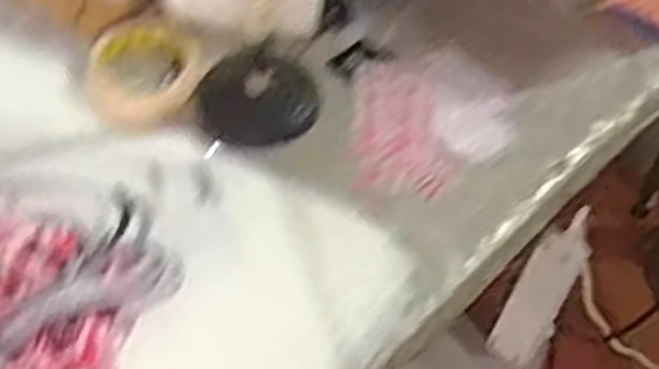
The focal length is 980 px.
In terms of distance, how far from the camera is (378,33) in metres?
0.957

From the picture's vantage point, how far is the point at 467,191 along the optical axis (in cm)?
83.0

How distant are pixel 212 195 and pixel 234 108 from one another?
0.333ft

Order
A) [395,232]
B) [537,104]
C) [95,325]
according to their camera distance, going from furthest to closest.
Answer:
1. [537,104]
2. [395,232]
3. [95,325]

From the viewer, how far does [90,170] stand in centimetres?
82.7

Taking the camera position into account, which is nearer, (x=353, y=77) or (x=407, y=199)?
(x=407, y=199)

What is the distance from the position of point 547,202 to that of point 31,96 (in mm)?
473

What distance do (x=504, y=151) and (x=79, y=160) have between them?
1.207 feet

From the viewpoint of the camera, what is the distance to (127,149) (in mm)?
844

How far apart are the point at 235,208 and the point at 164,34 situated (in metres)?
0.220

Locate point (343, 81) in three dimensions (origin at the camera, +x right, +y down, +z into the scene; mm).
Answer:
(13, -97, 921)

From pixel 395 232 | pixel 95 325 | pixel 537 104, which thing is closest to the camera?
pixel 95 325

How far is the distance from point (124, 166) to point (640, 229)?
4.229 ft

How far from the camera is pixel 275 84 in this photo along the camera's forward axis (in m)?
0.884

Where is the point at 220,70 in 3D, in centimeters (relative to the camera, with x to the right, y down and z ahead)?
(-9.6, -10.1, 86.0)

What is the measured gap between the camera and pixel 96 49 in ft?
2.940

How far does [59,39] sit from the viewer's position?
0.946m

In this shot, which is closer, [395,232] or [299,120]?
[395,232]

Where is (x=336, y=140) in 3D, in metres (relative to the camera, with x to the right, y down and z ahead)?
(0.006, -0.040, 0.890)

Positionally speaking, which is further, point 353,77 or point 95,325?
point 353,77

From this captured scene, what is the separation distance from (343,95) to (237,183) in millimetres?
161

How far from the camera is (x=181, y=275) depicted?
753 mm

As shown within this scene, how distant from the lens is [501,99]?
89.5 centimetres
